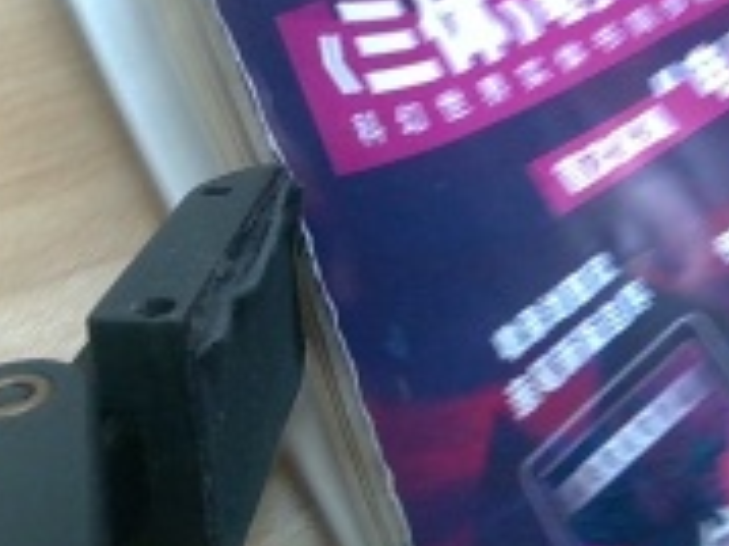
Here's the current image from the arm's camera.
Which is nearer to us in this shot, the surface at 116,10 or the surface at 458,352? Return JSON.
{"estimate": "surface at 458,352"}
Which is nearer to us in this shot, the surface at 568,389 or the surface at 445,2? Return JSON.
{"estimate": "surface at 568,389"}
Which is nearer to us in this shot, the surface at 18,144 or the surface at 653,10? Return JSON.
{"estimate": "surface at 18,144"}
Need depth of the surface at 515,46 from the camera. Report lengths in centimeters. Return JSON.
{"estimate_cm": 15.1}
